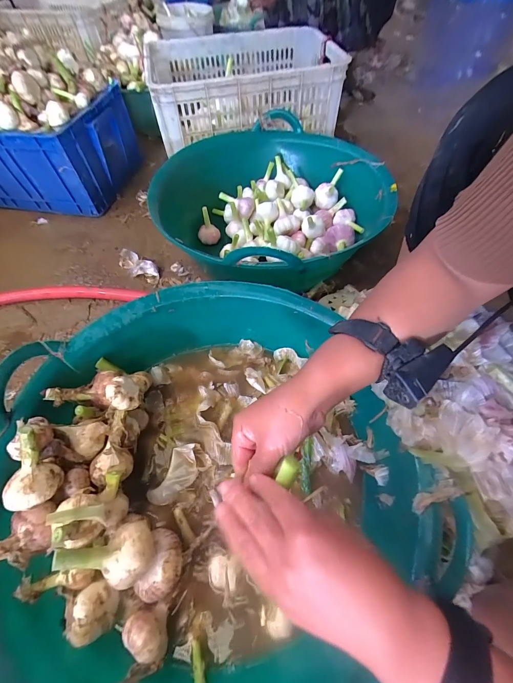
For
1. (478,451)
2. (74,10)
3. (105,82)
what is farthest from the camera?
(74,10)

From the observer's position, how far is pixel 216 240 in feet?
2.77

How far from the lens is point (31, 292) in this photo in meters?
0.73

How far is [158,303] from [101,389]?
0.541ft

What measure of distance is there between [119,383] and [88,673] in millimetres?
307

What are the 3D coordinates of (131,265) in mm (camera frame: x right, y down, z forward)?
(-340, -208, 808)

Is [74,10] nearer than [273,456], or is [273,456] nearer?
[273,456]

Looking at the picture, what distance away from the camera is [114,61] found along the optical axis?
3.629 feet

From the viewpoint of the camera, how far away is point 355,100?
1388mm

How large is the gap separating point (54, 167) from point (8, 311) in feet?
1.37

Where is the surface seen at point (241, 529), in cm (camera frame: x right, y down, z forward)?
(-1.2, 14.7, 23.2)

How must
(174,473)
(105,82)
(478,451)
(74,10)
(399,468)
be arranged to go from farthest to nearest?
(74,10), (105,82), (174,473), (399,468), (478,451)

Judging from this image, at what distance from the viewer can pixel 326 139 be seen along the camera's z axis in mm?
796

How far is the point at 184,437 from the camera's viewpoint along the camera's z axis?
0.48 meters

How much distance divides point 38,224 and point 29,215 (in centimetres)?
7.4

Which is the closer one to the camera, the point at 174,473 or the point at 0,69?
the point at 174,473

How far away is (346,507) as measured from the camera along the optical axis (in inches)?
16.46

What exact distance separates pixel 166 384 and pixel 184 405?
0.182ft

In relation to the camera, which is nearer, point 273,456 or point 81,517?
point 273,456

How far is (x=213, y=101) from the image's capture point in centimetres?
79.9

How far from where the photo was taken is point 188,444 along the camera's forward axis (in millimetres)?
465

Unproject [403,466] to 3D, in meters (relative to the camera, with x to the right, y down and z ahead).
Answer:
(0.187, 0.159, 0.378)

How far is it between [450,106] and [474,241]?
135.5cm
